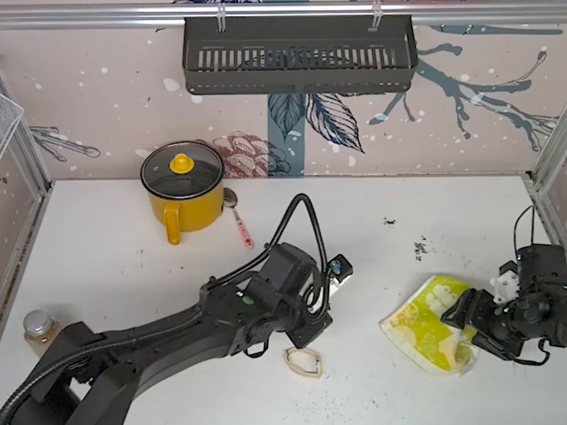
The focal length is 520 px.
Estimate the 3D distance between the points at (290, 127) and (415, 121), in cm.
27.8
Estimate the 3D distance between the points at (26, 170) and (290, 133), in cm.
61.5
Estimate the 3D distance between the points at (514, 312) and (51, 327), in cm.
73.3
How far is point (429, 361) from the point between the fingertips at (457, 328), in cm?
7.4
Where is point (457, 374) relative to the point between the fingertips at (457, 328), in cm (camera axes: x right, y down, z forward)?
0.9, 8.6, 2.3
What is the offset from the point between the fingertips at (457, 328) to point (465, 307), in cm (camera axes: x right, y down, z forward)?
-1.7, -4.9, -7.9
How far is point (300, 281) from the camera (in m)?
0.710
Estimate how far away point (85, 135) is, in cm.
117.6
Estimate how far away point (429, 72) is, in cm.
106.9
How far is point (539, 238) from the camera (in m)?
1.137
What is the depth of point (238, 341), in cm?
62.6
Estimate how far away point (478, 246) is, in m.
1.133
